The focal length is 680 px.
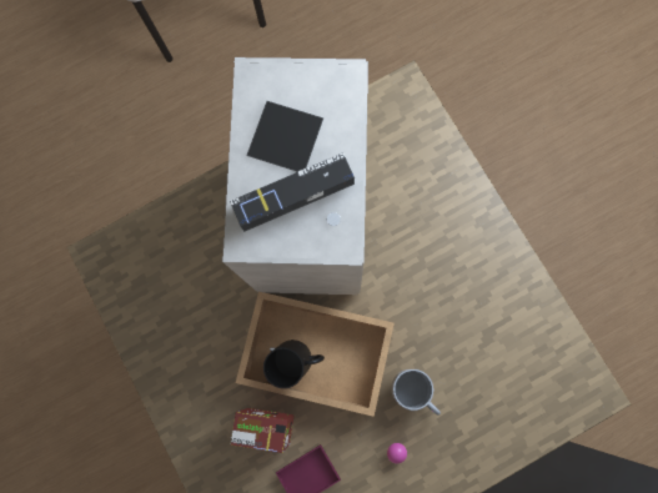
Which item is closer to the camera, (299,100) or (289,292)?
(299,100)

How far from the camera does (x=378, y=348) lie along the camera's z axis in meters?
1.515

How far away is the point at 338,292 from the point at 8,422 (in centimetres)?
150.9

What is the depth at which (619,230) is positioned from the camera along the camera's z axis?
7.932 feet

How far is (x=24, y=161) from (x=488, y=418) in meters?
1.946

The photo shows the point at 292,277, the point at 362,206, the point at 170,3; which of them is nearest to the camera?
the point at 362,206

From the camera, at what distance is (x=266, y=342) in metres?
1.525

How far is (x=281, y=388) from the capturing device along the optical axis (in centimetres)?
143.5

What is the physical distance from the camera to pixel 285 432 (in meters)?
1.329

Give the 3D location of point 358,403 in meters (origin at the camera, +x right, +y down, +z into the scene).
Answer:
(0.066, 0.346, 1.495)

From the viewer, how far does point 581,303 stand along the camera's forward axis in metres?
2.375

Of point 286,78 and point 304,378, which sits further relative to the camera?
point 304,378

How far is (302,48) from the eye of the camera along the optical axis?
2582mm

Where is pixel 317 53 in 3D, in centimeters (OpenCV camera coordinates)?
(-4.3, -73.4, 257.7)

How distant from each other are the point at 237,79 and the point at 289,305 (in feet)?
1.682

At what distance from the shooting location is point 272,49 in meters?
2.585

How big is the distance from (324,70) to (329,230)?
283 millimetres
